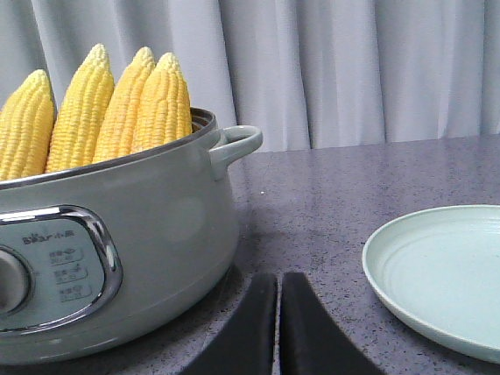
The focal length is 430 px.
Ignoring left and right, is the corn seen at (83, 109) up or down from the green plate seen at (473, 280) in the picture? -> Up
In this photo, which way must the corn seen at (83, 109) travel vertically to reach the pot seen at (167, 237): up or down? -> Down
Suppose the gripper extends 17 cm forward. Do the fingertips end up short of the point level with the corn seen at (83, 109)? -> Yes
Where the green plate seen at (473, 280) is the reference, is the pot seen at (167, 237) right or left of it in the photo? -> Left
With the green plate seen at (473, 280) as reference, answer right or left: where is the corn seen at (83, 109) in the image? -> Left
